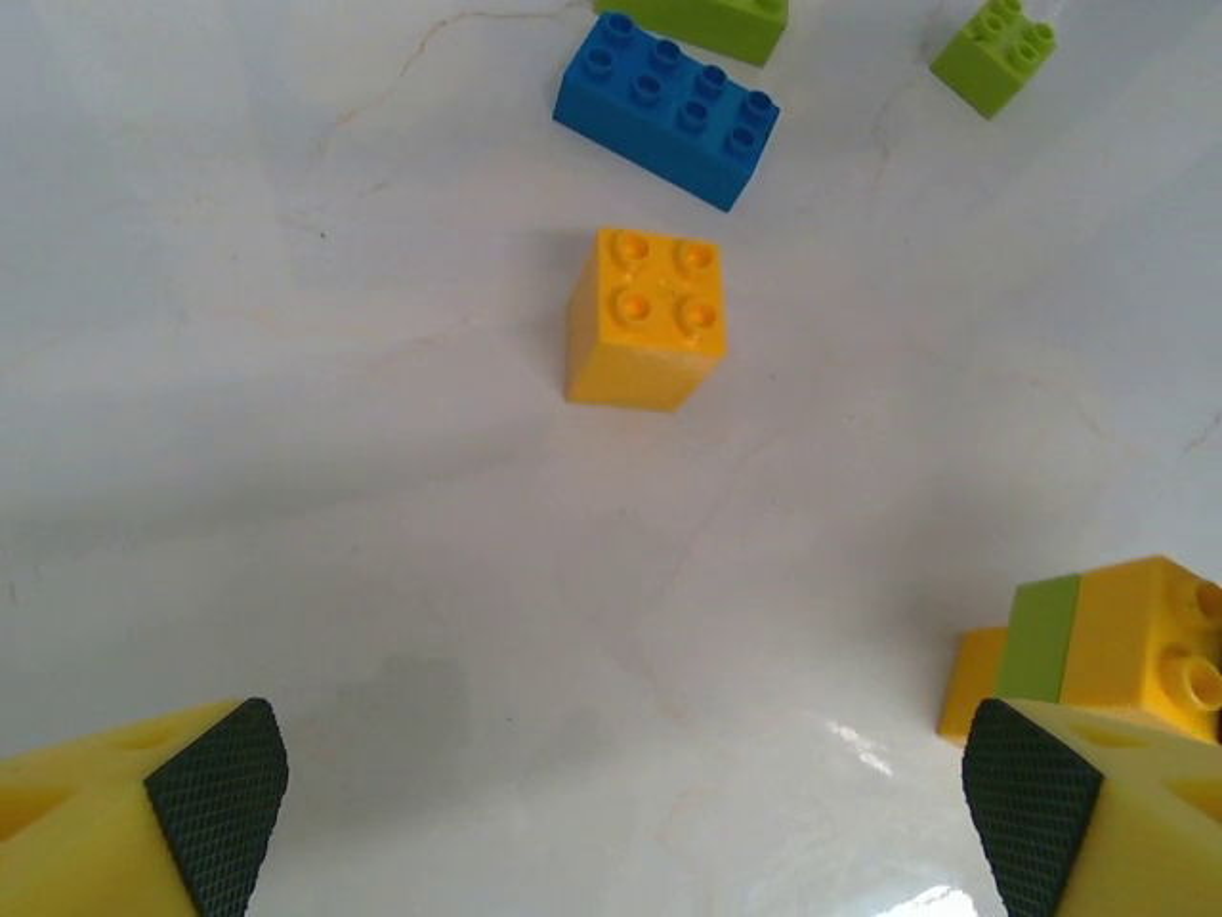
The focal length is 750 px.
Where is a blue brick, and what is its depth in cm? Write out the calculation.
Position in the image: (663, 109)
Edge pixels: (574, 59), (759, 158)
Span in pixels = √((759 − 574)² + (158 − 59)²) = 210 px
Real span ≈ 6.2 cm
Depth = focal length × real span ÷ span in pixels = 750 × 6.2 ÷ 210 = 22.1 cm
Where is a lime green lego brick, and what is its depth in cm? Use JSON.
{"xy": [1041, 610], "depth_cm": 17.2}
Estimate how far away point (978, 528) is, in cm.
22.9
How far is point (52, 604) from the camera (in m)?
0.16
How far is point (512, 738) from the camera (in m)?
0.18
